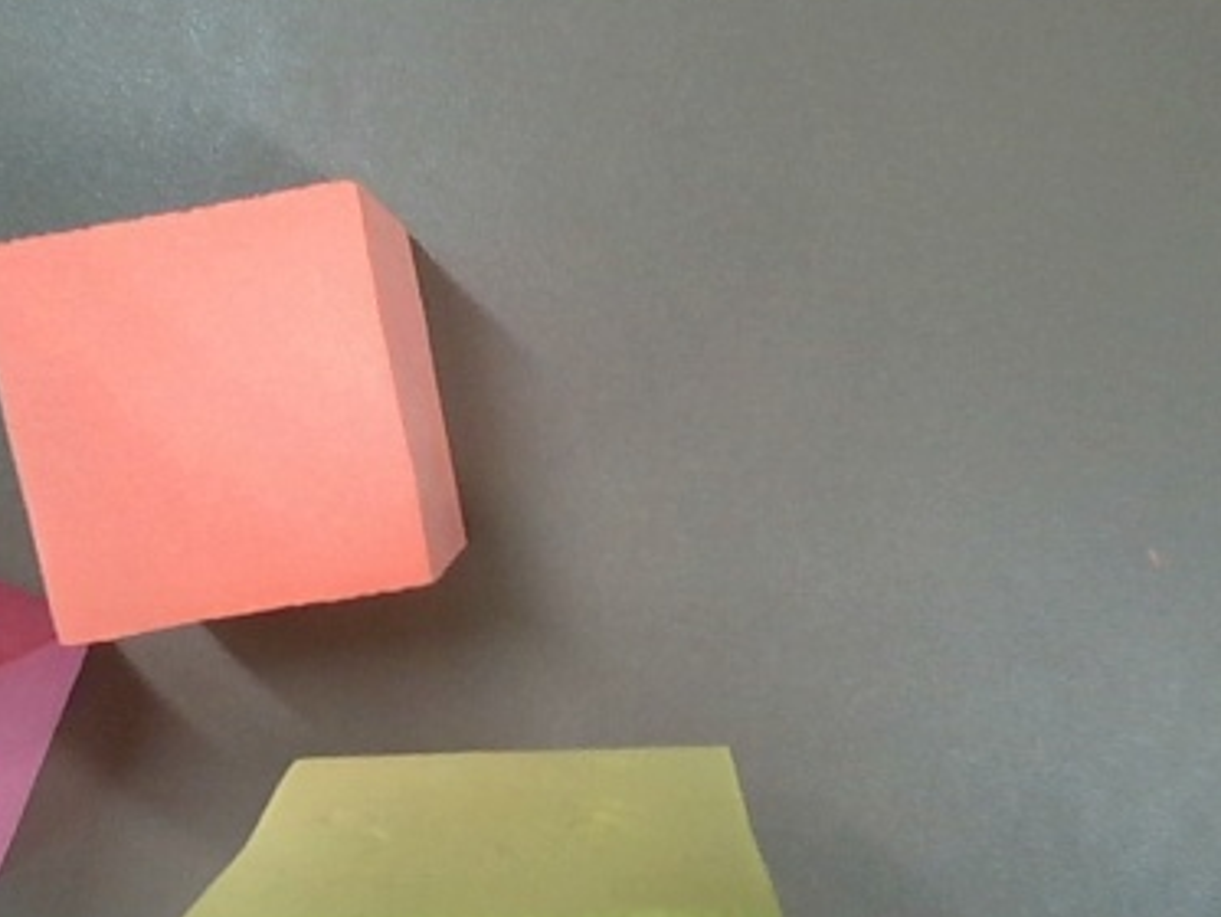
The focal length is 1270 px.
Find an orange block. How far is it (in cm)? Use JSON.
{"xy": [220, 397], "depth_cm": 19.1}
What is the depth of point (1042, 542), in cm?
25.2
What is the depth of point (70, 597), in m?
0.195
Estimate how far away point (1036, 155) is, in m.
0.245
